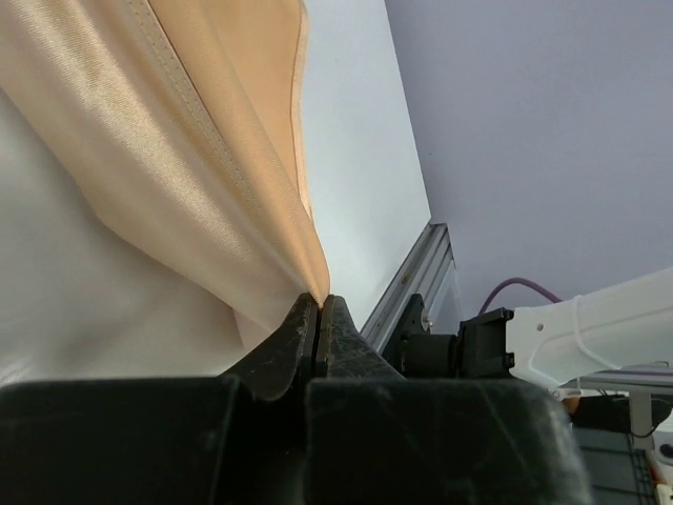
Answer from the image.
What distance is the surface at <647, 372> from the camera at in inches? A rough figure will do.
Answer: about 25 inches
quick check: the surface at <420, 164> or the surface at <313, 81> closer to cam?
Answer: the surface at <313, 81>
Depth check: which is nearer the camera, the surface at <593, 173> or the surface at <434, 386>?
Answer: the surface at <434, 386>
